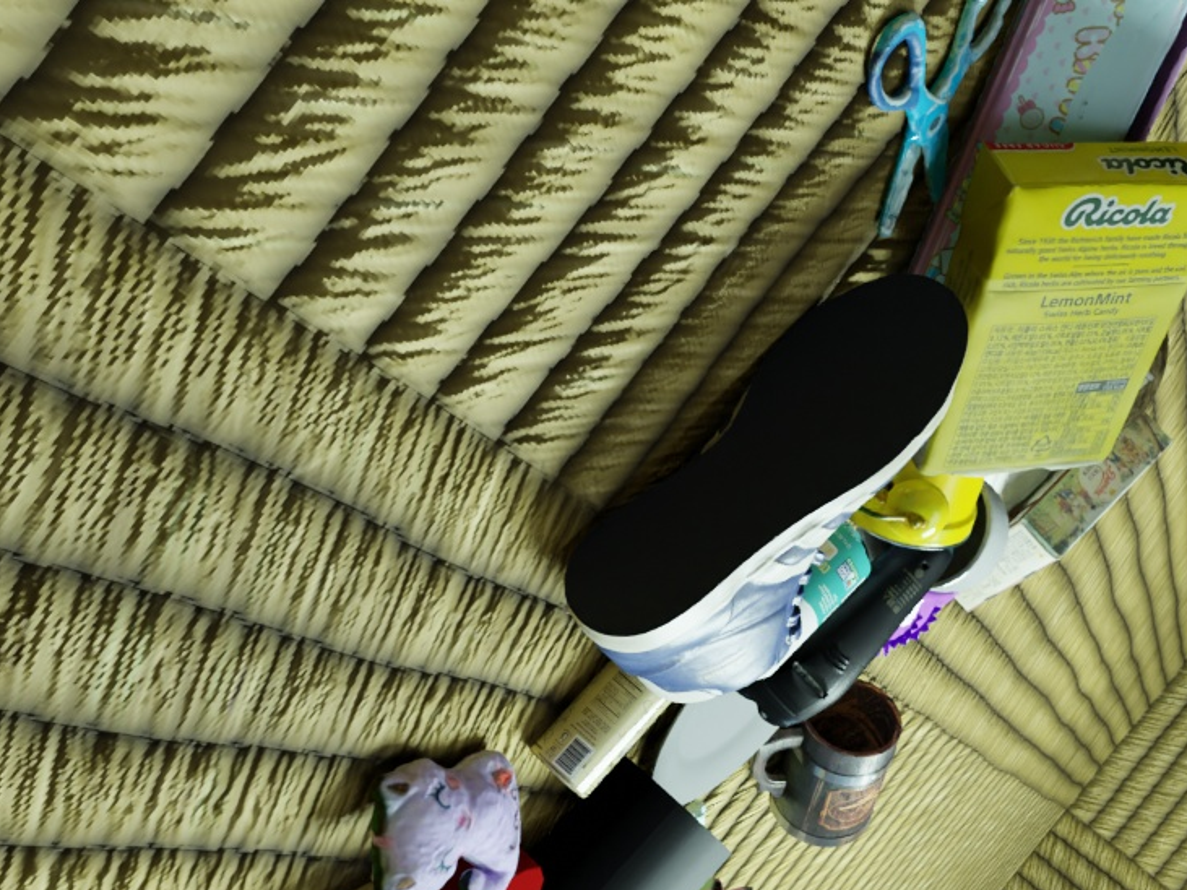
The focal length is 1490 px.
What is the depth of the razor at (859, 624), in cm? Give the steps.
Edges: (948, 549), (772, 725)
True size across the line of sight ~ 14.7 cm
Apparent size = sqrt((948 - 772)**2 + (725 - 549)**2) = 249 px
Distance = focal length * true size / apparent size = 1490 * 14.7 / 249 = 88.0 cm
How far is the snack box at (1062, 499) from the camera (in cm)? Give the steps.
Edges: (955, 600), (1160, 428)
True size across the line of sight ~ 19.9 cm
Apparent size = sqrt((1160 - 955)**2 + (600 - 428)**2) = 268 px
Distance = focal length * true size / apparent size = 1490 * 19.9 / 268 = 110.6 cm
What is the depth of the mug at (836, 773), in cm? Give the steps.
Edges: (761, 790), (896, 704)
True size across the line of sight ~ 11.7 cm
Apparent size = sqrt((896 - 761)**2 + (790 - 704)**2) = 160 px
Distance = focal length * true size / apparent size = 1490 * 11.7 / 160 = 109.0 cm
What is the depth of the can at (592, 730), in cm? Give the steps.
Edges: (642, 681), (555, 776)
True size across the line of sight ~ 6.6 cm
Apparent size = sqrt((642 - 555)**2 + (776 - 681)**2) = 129 px
Distance = focal length * true size / apparent size = 1490 * 6.6 / 129 = 76.2 cm
